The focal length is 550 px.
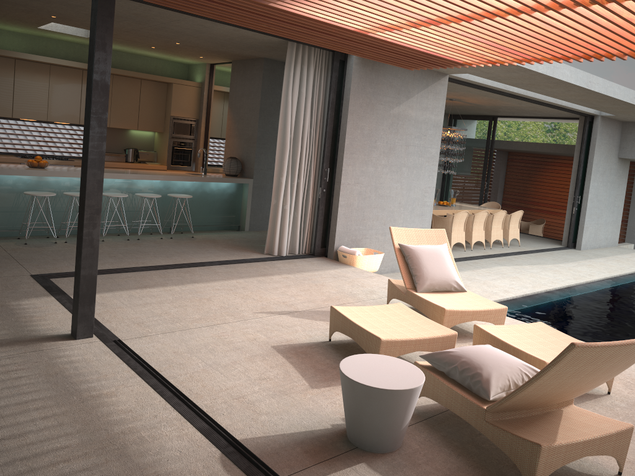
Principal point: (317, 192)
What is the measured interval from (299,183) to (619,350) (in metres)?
5.44

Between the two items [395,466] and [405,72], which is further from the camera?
[405,72]

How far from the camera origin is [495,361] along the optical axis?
126 inches

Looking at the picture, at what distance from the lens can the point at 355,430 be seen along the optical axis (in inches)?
116

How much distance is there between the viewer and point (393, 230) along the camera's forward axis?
5.73 meters

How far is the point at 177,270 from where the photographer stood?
20.8 feet

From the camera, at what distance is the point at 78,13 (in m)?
7.03

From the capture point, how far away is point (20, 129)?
944cm

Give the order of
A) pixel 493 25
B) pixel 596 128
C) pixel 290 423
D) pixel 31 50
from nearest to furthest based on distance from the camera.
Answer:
pixel 290 423 < pixel 493 25 < pixel 31 50 < pixel 596 128

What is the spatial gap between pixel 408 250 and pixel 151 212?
4.50 meters

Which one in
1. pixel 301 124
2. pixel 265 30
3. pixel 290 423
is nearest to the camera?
pixel 290 423

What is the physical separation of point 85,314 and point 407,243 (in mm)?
3173

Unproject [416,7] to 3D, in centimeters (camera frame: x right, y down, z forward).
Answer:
(80, -149, 441)

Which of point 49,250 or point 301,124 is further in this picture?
point 301,124

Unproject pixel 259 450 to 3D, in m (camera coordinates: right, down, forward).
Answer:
(-0.30, 1.34, 2.83)

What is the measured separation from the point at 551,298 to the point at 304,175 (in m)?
4.08

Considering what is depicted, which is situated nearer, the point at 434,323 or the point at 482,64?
the point at 434,323

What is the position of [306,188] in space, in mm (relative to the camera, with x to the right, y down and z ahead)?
(-156, -48, 7896)

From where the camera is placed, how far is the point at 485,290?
8.17 metres

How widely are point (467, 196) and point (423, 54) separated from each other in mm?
10824

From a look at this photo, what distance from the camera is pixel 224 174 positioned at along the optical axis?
32.1 feet

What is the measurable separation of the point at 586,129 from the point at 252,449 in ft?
41.5

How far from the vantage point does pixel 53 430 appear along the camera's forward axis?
2.80m
